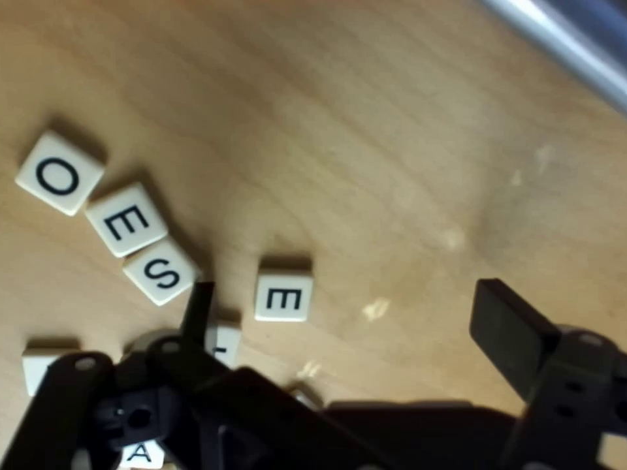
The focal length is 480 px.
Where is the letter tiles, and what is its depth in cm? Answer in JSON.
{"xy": [283, 296], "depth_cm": 16.0}
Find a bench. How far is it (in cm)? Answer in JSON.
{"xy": [390, 143], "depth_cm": 14.2}
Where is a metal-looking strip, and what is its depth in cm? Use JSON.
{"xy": [587, 55], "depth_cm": 11.9}
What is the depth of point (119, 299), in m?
0.158
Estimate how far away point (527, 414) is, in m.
0.083
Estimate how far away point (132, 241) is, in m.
0.144
